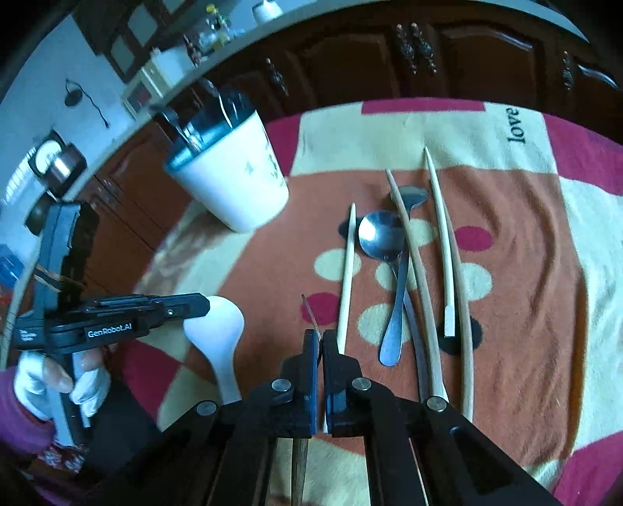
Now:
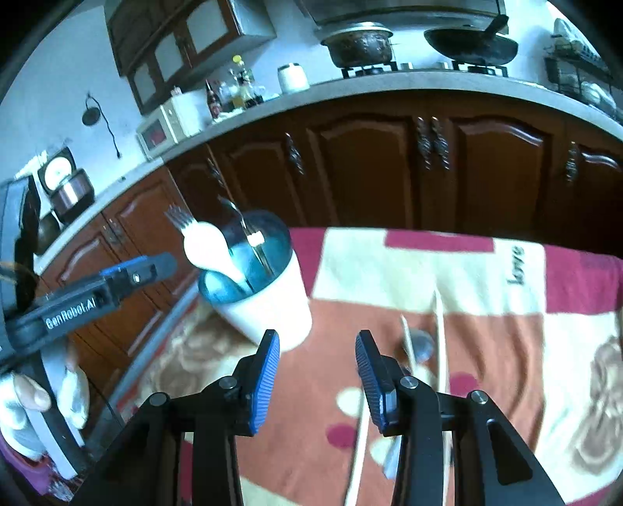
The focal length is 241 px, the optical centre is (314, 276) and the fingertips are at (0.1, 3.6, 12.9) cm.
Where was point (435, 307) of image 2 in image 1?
[425, 162]
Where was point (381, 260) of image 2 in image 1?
[360, 127]
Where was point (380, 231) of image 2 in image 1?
[357, 103]
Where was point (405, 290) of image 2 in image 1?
[390, 151]
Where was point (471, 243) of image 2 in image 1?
[458, 104]
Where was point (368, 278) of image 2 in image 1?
[348, 146]
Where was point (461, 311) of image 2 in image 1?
[457, 164]
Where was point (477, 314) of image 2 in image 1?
[477, 167]
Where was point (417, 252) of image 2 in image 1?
[399, 114]
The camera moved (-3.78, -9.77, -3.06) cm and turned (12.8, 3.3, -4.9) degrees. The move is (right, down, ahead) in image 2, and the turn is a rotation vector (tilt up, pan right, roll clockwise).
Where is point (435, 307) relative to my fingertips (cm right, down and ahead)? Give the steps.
Same point in image 1: (425, 162)
Lens distortion: too large to triangulate
Estimated depth ≈ 27.4 cm
Right of the camera ≈ 15.2 cm
Down from the camera ≈ 3.9 cm
Offset = (right, down, depth) − fingertips = (15.2, 3.9, 27.4) − (0.1, 3.6, 12.9) = (15.1, 0.3, 14.5) cm
Would closing now pinch that exact spot? no
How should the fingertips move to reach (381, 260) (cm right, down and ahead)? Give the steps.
Same point in image 1: (360, 127)
Lens distortion: too large to triangulate
Estimated depth ≈ 32.4 cm
Right of the camera ≈ 9.3 cm
Down from the camera ≈ -2.2 cm
Offset = (right, down, depth) − fingertips = (9.3, -2.2, 32.4) − (0.1, 3.6, 12.9) = (9.2, -5.8, 19.5) cm
Would closing now pinch that exact spot? no
